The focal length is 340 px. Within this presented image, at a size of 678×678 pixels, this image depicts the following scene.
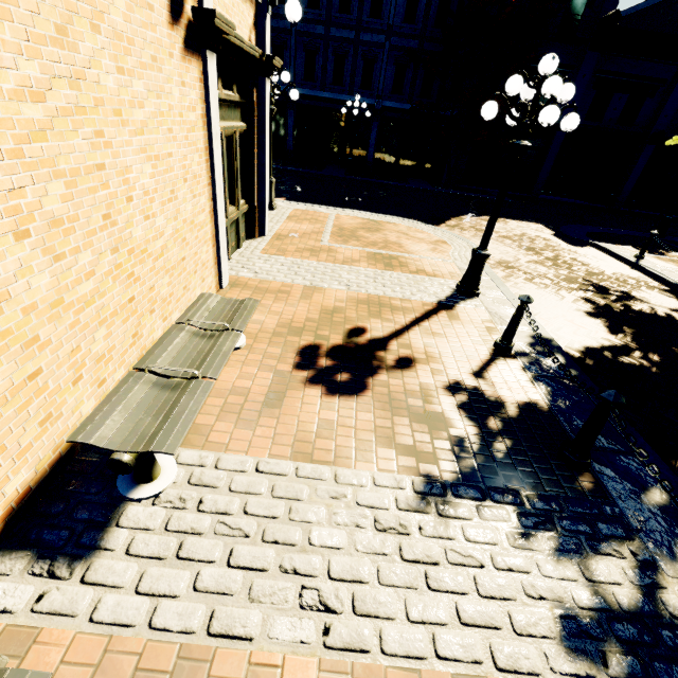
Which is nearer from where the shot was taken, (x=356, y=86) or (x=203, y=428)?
(x=203, y=428)

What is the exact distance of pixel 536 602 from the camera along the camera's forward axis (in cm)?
231

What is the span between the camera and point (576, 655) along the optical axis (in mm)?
2094

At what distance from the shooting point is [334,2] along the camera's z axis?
1738cm

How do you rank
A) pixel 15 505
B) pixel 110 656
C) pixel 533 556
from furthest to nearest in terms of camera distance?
pixel 533 556 > pixel 15 505 > pixel 110 656

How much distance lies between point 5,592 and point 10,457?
2.55ft

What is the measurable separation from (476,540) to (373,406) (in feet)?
5.11

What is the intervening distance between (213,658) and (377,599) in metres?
1.01

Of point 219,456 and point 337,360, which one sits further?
point 337,360

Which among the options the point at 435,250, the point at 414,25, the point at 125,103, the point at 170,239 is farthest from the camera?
the point at 414,25

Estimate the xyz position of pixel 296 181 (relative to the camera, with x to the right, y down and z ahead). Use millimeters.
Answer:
(-2025, -7425, 16000)

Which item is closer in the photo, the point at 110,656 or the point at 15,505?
the point at 110,656

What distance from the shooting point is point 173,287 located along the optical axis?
407cm

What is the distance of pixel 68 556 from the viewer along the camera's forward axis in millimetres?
2199

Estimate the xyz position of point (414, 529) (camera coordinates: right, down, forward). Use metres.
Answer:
(0.59, 1.48, 2.63)

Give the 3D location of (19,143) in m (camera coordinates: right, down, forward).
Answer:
(-1.87, -1.15, 1.99)

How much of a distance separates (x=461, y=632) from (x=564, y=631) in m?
0.70

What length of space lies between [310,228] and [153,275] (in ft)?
20.7

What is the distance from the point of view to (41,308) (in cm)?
229

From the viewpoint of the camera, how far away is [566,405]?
4145mm

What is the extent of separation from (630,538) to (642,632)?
29.1 inches

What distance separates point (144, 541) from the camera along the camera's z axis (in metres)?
2.33

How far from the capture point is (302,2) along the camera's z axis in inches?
687
